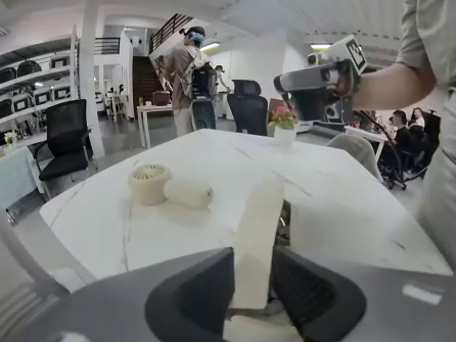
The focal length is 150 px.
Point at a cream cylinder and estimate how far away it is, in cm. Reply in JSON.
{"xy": [190, 192], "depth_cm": 20.5}
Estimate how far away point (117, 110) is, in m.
3.78
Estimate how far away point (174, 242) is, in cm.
16.4
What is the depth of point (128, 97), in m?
3.78
